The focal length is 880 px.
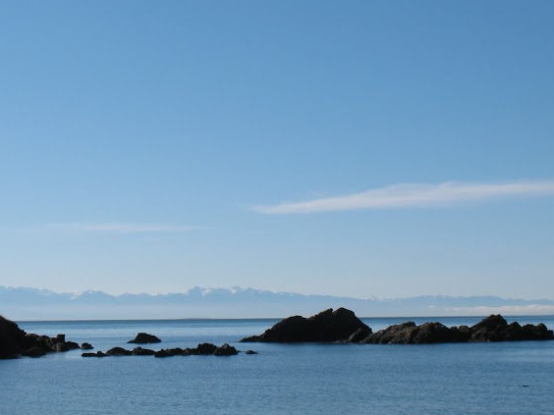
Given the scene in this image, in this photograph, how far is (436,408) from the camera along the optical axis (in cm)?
4360

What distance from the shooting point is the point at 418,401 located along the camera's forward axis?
47.3m

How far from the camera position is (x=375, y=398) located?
162 feet

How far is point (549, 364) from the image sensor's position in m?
80.6
